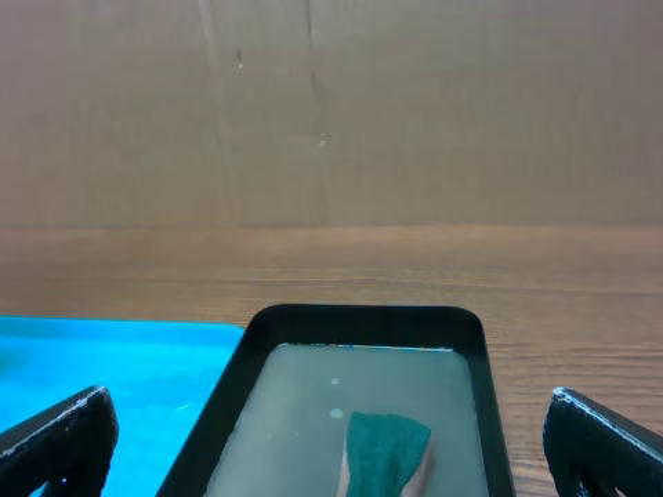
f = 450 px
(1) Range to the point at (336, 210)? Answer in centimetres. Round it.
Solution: Close to 64 centimetres.
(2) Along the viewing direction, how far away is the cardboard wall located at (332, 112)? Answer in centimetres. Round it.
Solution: It's roughly 58 centimetres from the lens.
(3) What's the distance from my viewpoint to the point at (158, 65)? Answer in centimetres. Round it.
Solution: That's 60 centimetres.
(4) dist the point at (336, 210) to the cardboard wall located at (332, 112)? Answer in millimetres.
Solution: Around 135 millimetres, point to point.
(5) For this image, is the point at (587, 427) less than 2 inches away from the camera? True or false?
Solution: False
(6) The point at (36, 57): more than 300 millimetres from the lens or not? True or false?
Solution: True
